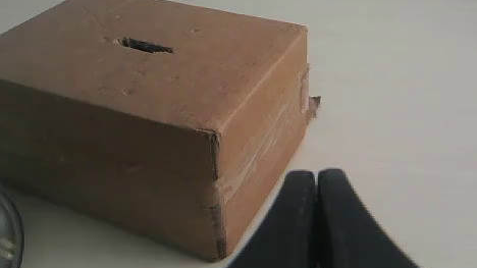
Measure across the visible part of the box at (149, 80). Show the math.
Real size ~ 16.4 cm
Edge pixels: (124, 226), (164, 1)
Apparent size = sqrt((164 - 124)**2 + (226 - 1)**2) = 229 px
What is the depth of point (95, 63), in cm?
31.4
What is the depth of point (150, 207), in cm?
31.1
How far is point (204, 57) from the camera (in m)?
0.320
